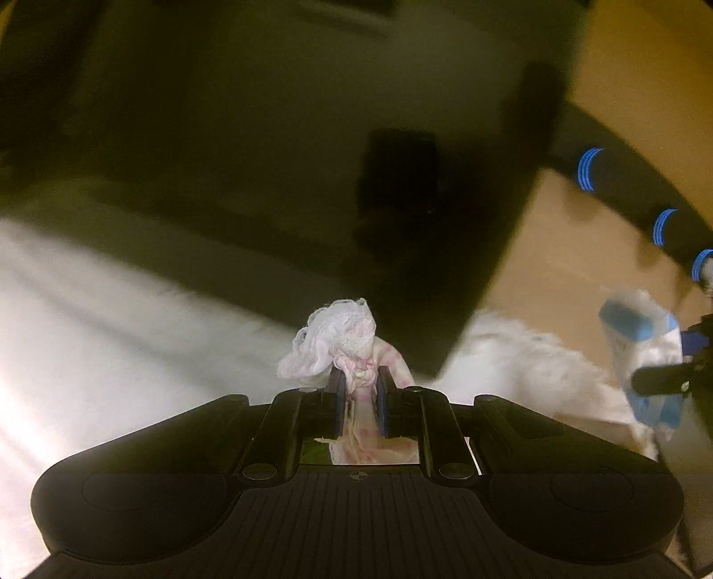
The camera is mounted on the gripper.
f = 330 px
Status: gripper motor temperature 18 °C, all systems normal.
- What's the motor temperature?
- The gripper motor temperature is 18 °C.
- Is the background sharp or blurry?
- The background is blurry.
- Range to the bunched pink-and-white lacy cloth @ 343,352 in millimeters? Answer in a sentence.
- The bunched pink-and-white lacy cloth @ 343,352 lies at roughly 131 millimetres from the camera.
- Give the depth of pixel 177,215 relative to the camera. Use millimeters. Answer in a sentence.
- From the look of it, pixel 177,215 is 252 millimetres from the camera.
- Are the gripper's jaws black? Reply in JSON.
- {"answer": "yes"}
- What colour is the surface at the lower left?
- White or pale grey
